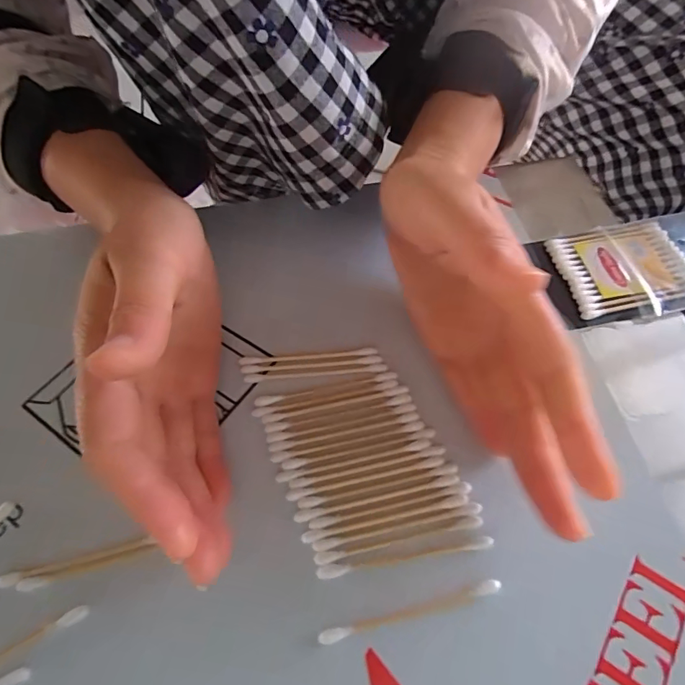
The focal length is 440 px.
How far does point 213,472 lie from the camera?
0.19 meters

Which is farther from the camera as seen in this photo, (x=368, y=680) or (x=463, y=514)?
(x=463, y=514)

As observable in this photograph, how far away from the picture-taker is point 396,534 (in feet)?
0.61

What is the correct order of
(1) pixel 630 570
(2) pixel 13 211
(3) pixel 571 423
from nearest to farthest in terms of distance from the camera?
(3) pixel 571 423 < (1) pixel 630 570 < (2) pixel 13 211

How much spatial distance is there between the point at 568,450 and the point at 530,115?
0.582ft

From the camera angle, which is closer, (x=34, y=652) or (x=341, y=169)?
(x=34, y=652)

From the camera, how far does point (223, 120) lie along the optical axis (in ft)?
0.71

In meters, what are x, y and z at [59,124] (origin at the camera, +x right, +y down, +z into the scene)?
(-0.137, -0.105, 0.213)

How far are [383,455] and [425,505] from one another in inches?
1.10

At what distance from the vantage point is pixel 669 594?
0.17 m

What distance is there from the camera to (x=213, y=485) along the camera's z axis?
0.608ft

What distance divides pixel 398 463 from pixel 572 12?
0.24 metres

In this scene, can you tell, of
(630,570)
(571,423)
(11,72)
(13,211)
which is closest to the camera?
(571,423)

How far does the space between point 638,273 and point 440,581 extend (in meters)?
0.20

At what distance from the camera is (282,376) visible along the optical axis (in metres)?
0.23

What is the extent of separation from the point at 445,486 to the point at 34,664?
173mm

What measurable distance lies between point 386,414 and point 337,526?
0.06 metres

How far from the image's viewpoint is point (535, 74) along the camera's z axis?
221mm

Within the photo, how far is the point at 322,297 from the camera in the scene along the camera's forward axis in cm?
29.3

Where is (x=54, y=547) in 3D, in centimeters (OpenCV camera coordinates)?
(-12.2, 8.7, 18.7)

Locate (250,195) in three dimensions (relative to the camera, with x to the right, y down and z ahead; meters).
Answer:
(-0.059, -0.095, 0.286)

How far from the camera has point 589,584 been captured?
17.5 centimetres
